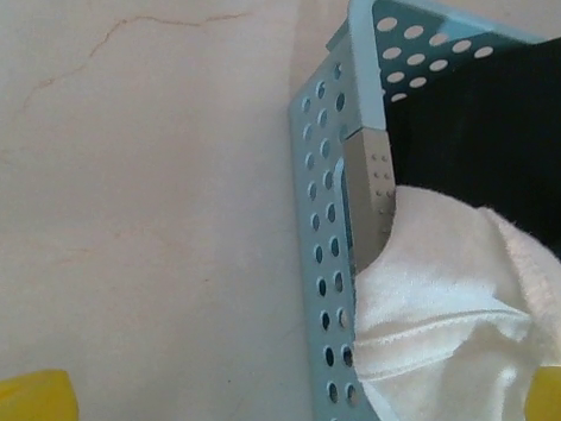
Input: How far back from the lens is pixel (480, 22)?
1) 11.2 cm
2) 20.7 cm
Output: 2
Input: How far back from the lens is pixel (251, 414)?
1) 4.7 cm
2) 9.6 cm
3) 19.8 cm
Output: 3
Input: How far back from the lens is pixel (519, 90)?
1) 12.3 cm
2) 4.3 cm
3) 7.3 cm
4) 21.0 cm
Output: 4
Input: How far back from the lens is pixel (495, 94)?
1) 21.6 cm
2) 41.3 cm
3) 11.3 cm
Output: 1
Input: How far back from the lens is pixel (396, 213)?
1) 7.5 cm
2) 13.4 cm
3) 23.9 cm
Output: 2
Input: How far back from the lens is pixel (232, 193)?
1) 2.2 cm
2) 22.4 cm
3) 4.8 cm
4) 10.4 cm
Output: 2
